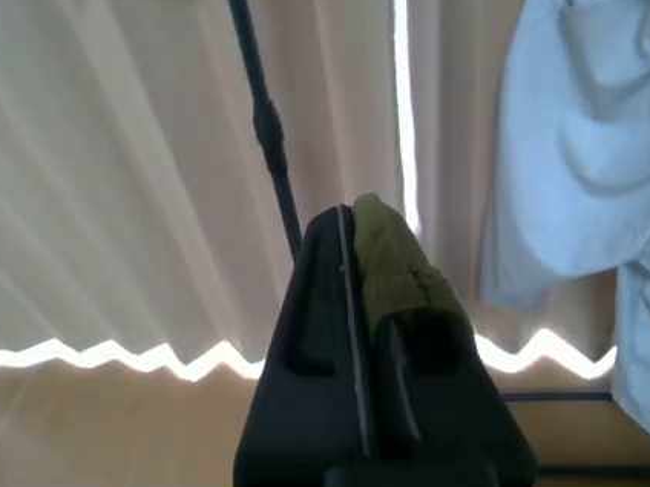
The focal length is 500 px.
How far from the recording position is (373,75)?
0.745m

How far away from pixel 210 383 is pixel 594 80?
1.146 m

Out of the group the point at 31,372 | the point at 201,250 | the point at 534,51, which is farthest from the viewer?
the point at 31,372

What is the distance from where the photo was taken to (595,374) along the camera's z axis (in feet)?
3.864

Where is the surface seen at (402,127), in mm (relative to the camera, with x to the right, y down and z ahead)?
(122, -184, 799)

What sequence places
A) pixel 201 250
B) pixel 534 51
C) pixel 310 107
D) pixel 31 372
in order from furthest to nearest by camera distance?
pixel 31 372 → pixel 201 250 → pixel 310 107 → pixel 534 51

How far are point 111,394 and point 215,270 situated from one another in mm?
609

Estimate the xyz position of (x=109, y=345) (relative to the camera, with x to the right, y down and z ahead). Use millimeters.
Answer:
(-620, 293, 1413)

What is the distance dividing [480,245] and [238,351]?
0.710 metres

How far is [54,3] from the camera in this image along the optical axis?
0.707m

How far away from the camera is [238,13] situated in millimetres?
502

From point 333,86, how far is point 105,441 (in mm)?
1094

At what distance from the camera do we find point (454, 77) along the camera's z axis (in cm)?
73.4

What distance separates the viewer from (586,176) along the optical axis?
2.254ft

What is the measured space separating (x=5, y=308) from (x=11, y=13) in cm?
87.0

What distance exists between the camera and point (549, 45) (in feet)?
2.058

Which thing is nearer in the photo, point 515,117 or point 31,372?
point 515,117

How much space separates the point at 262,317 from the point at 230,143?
502mm

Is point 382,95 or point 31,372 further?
point 31,372

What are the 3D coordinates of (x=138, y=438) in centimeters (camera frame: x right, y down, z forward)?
(-48.8, 51.1, 128.4)

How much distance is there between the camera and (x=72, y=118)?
0.844 metres

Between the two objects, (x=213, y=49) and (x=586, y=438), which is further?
(x=586, y=438)

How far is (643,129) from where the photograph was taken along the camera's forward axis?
599 mm
